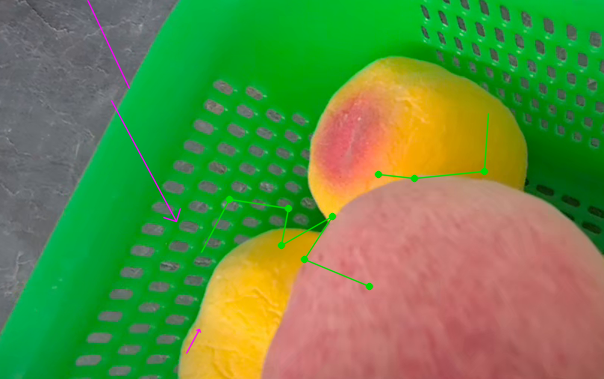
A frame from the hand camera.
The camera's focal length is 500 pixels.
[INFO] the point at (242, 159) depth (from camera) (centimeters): 20
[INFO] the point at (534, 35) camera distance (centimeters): 14
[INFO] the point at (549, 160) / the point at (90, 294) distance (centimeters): 17
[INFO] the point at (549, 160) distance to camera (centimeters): 19
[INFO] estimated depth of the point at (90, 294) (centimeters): 19
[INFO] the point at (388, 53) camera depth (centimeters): 19
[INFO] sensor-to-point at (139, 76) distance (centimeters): 18
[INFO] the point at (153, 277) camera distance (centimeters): 19
